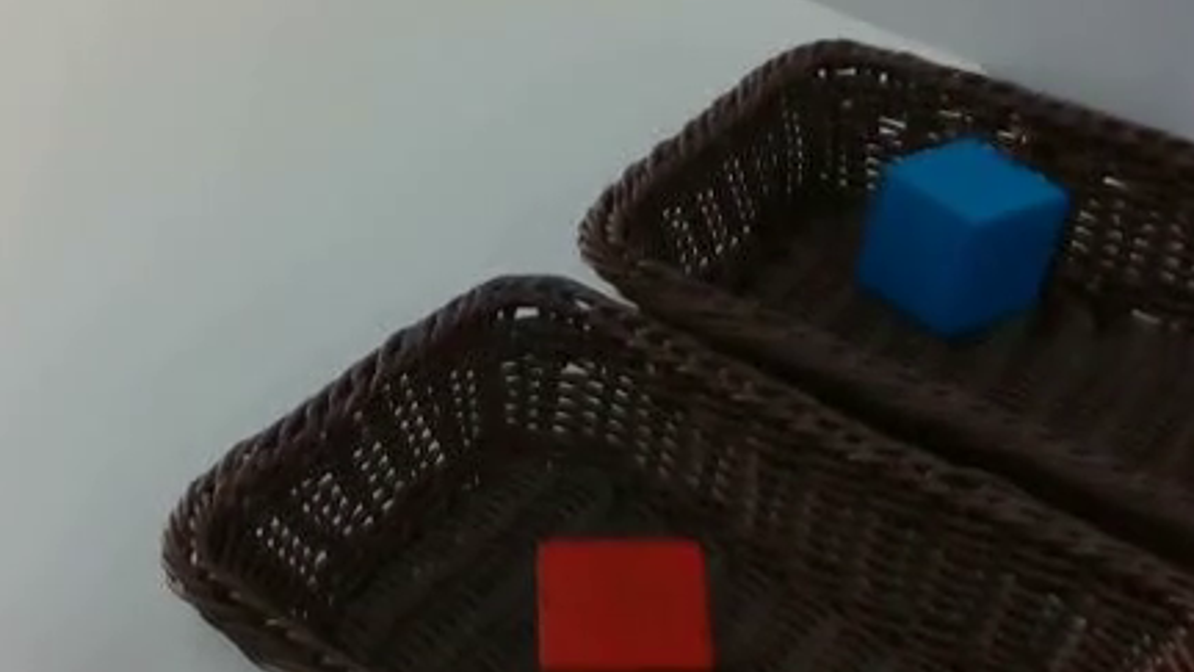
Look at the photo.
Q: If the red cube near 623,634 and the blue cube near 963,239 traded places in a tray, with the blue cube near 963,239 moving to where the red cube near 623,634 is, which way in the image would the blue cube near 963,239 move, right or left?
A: left
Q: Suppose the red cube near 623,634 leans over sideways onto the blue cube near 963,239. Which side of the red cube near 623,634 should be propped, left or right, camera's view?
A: right
